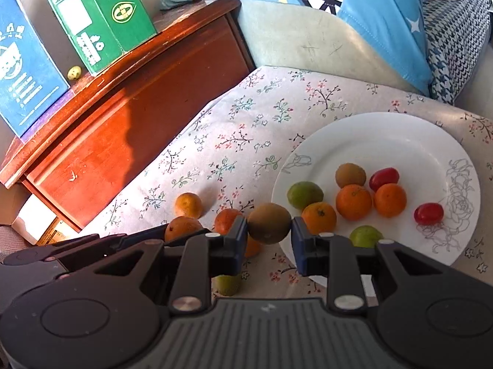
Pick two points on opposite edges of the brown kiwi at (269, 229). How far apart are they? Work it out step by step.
Real size ≈ 2.3 cm
Edges: (266, 202), (272, 244)
Size in the image = √((272 − 266)² + (244 − 202)²) = 42 px
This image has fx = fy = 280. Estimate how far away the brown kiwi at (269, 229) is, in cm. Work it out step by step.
Distance from the camera = focal length × real size / size in the image = 280 × 2.3 / 42 = 15.3 cm
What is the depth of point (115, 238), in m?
0.174
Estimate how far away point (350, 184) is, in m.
0.250
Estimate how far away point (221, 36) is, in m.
0.454
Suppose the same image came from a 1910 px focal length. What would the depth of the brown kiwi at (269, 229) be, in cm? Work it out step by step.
Distance from the camera = focal length × real size / size in the image = 1910 × 2.3 / 42 = 104.6 cm
